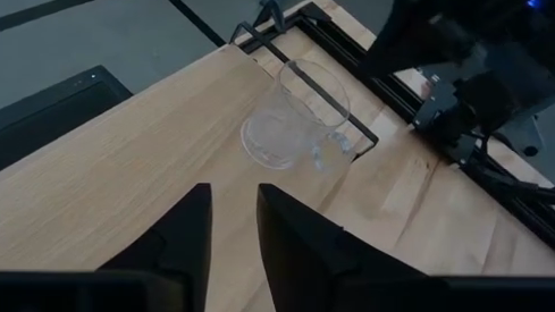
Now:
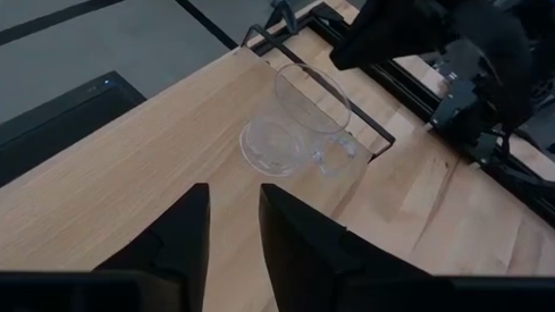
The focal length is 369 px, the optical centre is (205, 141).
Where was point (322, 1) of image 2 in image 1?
[311, 1]
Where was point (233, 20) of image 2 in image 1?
[220, 17]
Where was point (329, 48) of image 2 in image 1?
[316, 47]
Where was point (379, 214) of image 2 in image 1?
[362, 213]
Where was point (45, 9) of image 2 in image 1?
[31, 1]
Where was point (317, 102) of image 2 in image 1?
[304, 100]
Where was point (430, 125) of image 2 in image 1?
[413, 126]
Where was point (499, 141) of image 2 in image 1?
[478, 143]
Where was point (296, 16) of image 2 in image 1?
[284, 15]
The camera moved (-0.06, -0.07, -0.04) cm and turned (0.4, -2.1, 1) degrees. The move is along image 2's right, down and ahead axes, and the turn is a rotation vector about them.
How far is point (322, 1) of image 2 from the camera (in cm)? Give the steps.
In image 1: (311, 1)
Lens distortion: small
Corrected for the turn = (311, 1) rotated by (-0.4, 2.1, -1) degrees = (323, 0)
Shift in x = 323 - 322 = 1 px, too small to triangulate
Depth by eye ≈ 81.5 cm
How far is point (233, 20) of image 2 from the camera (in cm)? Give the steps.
In image 1: (220, 17)
Lens distortion: small
Corrected for the turn = (220, 17) rotated by (-0.4, 2.1, -1) degrees = (231, 19)
Shift in x = 231 - 233 = -2 px, too small to triangulate
Depth by eye ≈ 219.8 cm
